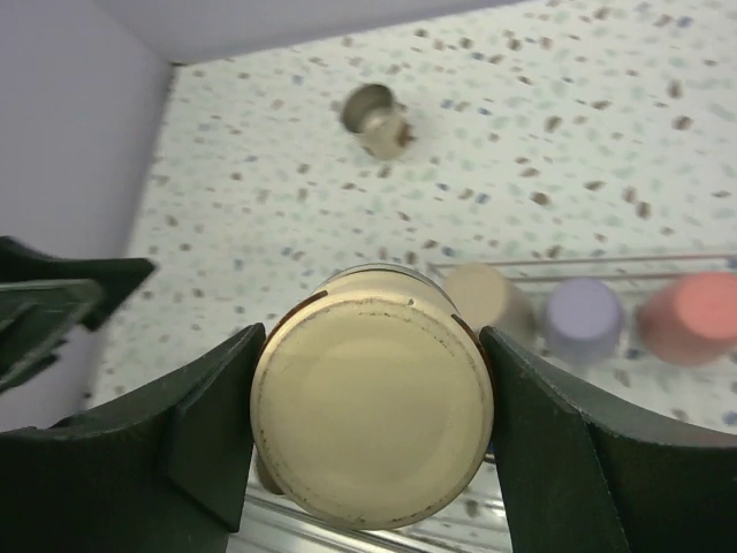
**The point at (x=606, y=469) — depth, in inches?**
2.5 in

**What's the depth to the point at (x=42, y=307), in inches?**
10.3 in

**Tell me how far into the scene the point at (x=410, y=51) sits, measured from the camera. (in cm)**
68.5 cm

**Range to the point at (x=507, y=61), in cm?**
61.8 cm

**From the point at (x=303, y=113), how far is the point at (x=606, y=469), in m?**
0.754 m

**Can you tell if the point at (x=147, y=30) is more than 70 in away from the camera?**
No

